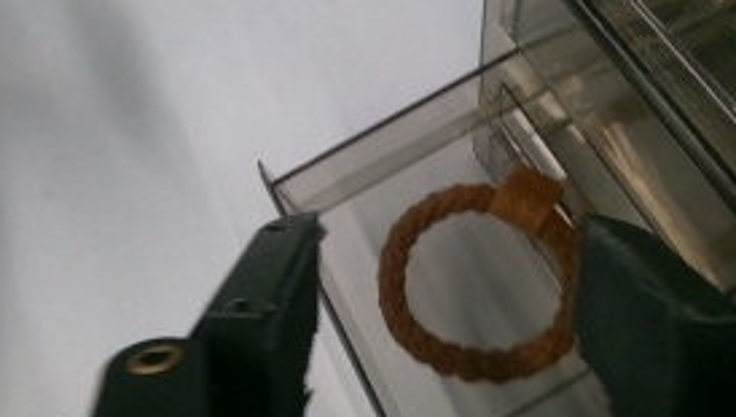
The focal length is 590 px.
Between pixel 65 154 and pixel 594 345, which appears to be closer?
pixel 594 345

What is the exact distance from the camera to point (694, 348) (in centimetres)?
6.7

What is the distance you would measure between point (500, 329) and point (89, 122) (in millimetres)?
178

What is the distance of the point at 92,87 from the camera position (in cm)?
24.4

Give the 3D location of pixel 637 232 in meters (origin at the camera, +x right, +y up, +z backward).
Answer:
(0.043, -0.004, -0.092)

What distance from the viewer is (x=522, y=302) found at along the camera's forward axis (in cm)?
18.7

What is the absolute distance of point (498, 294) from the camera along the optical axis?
189 millimetres

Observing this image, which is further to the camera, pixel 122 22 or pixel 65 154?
pixel 122 22

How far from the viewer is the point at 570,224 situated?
0.487ft

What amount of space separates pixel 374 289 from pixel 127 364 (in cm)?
13.3

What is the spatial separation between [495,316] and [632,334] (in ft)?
0.355

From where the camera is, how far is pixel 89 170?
22.9 cm

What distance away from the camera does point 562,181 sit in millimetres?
147

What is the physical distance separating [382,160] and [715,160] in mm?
86

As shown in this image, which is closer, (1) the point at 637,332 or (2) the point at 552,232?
(1) the point at 637,332

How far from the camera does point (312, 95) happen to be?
228mm

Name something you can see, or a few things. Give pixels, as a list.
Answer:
- orange braided ring [479,281]

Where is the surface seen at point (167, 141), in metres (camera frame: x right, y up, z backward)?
(-0.077, 0.026, -0.229)
